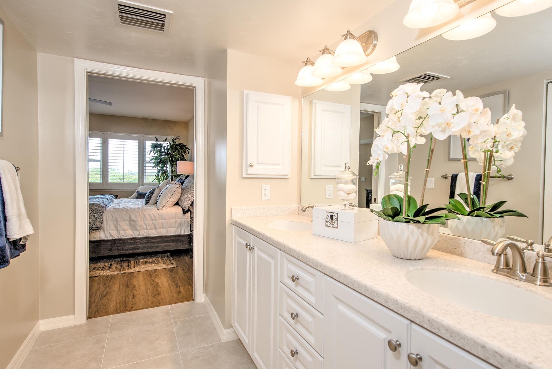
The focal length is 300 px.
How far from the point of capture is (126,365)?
1974mm

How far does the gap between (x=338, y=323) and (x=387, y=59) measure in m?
1.38

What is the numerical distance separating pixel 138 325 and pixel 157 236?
6.58 ft

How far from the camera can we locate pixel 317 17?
1.73m

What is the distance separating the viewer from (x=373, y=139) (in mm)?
1791

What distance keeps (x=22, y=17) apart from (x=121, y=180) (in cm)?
547

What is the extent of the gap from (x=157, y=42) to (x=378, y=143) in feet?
5.68

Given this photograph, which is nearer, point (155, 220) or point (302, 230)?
point (302, 230)

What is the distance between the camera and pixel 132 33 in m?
1.98

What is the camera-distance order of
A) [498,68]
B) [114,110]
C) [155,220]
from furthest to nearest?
[114,110] > [155,220] > [498,68]

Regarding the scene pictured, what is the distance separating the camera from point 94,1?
5.32 feet

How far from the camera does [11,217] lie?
1.52m

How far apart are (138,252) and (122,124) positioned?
3.65m

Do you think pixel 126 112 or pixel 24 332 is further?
pixel 126 112

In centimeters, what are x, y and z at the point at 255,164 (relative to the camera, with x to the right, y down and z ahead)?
(-15, -15, 226)

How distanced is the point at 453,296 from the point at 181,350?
1863 mm

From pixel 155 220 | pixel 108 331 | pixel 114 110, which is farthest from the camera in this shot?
pixel 114 110

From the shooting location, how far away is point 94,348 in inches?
85.8

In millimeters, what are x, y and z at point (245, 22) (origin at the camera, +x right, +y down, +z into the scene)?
(-183, -987, 1809)

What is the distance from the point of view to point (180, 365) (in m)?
1.97

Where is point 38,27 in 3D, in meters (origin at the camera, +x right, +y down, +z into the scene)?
(-1.52, -1.00, 1.93)

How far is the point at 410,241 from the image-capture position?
1.13 metres

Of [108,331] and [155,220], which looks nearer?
[108,331]
